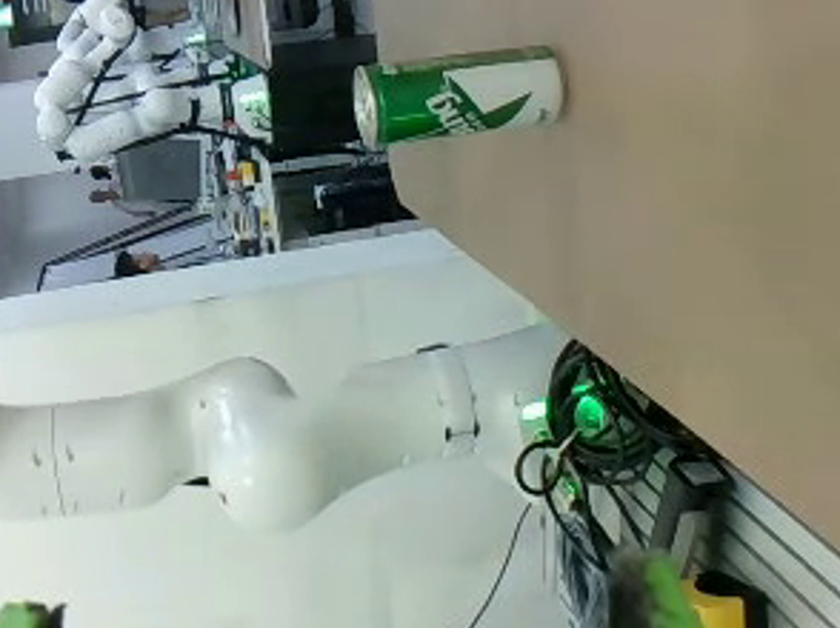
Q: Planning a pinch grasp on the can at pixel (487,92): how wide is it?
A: The can at pixel (487,92) is approximately 4.8 cm in width.
